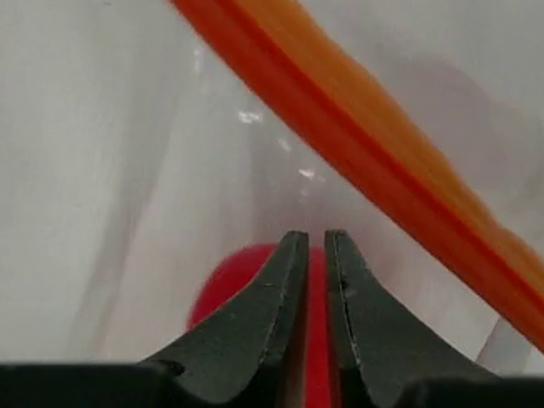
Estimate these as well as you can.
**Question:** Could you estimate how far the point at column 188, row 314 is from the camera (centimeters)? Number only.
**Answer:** 33.3

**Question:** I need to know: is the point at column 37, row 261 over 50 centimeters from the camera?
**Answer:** nope

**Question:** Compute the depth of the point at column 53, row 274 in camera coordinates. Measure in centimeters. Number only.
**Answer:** 35.2

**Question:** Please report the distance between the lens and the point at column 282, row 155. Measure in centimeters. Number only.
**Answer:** 31.3

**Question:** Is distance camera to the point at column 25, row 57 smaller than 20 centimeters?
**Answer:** nope

